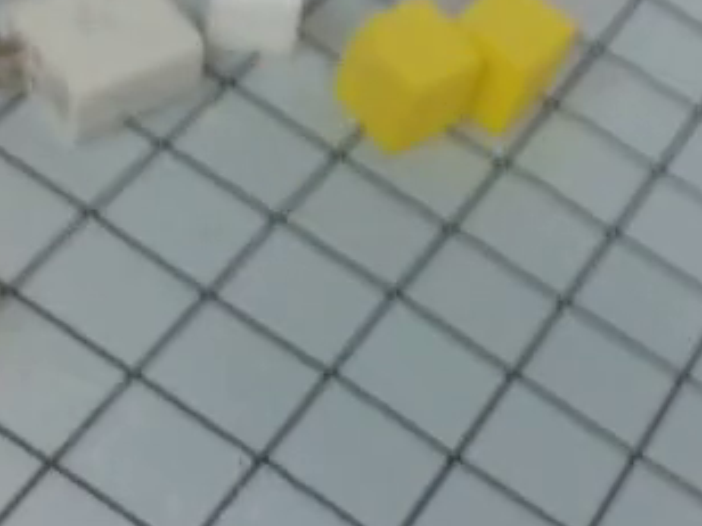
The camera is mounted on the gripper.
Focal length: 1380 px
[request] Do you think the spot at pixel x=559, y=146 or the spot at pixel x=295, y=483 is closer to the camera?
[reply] the spot at pixel x=295, y=483
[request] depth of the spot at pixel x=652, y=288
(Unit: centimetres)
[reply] 49.6 centimetres
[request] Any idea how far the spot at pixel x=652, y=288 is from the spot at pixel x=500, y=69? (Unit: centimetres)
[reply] 9.5 centimetres
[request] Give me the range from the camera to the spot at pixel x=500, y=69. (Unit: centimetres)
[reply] 49.2 centimetres
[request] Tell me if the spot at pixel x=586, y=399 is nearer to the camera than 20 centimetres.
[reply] no
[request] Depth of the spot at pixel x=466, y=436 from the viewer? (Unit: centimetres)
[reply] 44.1 centimetres
